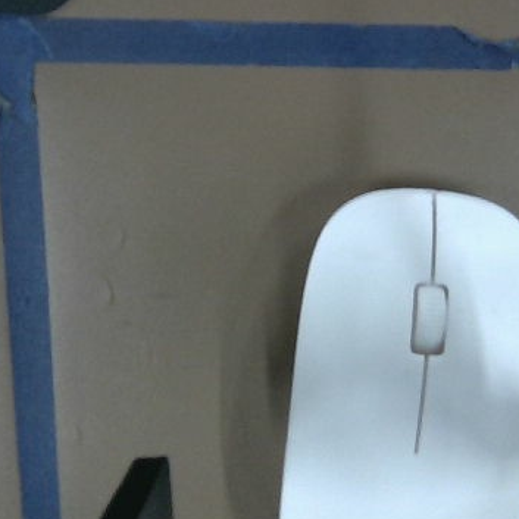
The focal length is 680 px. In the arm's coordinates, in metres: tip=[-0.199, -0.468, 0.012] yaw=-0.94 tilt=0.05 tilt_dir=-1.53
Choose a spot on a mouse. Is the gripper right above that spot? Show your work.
Mouse: pixel (415, 383)
Spot straight below the gripper: (373, 468)
Error right in the image ≈ 0.010 m
Error up in the image ≈ 0.020 m
Image right, in the arm's axes = (cos(yaw), sin(yaw)) = (cos(-0.94), sin(-0.94)) = (0.590, -0.808)
Image up, in the arm's axes = (-sin(yaw), cos(yaw)) = (0.808, 0.590)
Move = error right × image right + error up × image up = 0.010 × (0.590, -0.808) + 0.020 × (0.808, 0.590) = (0.022, 0.004) m
New position = tip + move = (-0.199, -0.468) + (0.022, 0.004) = (-0.177, -0.464) m
Length of the move = √(0.022² + 0.004²) = 0.022 m
Lined up (within 0.02 m)? 0.022 ≥ 0.02, so no
